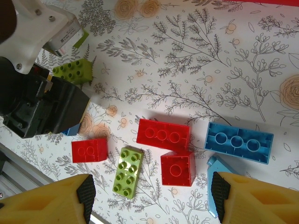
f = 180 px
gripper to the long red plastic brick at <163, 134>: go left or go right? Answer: Right.
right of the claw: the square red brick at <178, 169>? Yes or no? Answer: Yes.
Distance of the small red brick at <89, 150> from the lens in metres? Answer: 0.260 meters.
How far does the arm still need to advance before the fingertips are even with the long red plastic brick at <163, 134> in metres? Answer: 0.122 meters.
